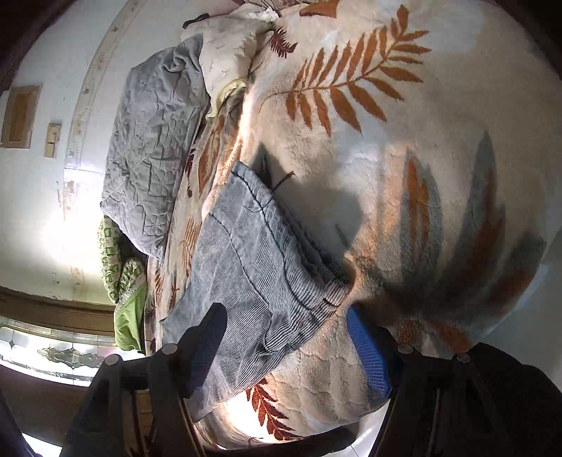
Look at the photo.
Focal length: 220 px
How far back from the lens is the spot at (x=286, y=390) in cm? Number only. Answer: 14.6
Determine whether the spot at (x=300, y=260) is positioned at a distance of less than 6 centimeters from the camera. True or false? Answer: False
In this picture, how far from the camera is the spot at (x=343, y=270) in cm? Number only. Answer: 12.0
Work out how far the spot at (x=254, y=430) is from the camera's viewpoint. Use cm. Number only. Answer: 18.0
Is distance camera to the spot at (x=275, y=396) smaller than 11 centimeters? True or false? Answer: False
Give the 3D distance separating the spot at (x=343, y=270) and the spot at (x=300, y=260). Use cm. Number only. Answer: 2.6
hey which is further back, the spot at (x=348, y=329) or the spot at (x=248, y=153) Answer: spot at (x=248, y=153)
